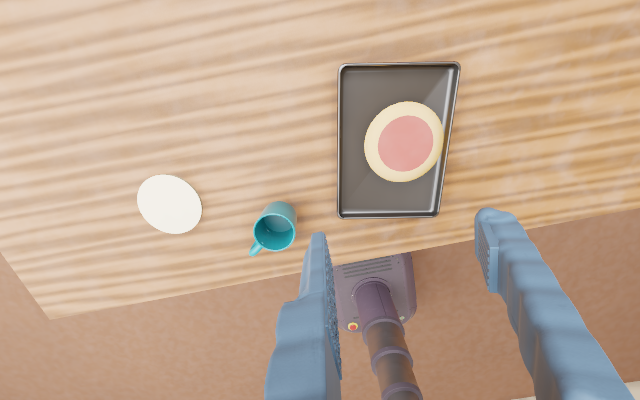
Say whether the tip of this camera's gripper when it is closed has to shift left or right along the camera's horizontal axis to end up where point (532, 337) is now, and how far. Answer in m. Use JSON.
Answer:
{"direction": "right", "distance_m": 0.073}

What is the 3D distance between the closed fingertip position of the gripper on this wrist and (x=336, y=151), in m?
0.22

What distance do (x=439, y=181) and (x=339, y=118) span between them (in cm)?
18.0

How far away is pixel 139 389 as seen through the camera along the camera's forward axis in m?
1.70

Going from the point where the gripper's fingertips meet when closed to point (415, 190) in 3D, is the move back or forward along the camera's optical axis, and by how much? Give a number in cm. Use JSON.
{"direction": "forward", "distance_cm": 20.3}

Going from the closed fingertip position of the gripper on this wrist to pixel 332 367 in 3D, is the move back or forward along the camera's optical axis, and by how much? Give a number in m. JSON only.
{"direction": "back", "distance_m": 0.093}

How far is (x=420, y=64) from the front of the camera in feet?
1.09

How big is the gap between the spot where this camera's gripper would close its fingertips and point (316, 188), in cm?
21.4

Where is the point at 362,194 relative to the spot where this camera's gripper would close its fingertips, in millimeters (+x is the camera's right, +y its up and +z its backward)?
(60, 48, -205)

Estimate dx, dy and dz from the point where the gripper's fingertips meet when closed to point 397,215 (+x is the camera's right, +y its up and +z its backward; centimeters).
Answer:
(11.5, 1.5, -20.7)

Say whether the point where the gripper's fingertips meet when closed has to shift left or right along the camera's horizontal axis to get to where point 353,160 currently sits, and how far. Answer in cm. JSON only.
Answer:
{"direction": "right", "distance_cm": 4.3}

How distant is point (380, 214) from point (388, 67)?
21.1 centimetres

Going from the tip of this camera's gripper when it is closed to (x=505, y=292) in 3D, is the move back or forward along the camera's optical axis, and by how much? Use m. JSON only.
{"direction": "back", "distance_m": 0.065}

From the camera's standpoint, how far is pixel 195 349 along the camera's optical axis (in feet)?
5.20

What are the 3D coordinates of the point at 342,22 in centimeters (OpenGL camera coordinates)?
(2.9, 22.8, -33.0)

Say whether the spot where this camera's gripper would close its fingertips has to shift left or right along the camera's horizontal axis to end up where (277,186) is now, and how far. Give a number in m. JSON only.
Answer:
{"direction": "left", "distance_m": 0.074}

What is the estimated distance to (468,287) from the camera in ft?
4.73

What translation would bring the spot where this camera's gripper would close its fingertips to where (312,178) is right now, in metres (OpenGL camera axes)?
(-0.019, 0.073, -0.200)

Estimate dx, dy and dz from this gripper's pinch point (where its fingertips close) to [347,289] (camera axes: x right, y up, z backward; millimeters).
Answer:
(121, -378, -999)

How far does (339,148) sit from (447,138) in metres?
0.15
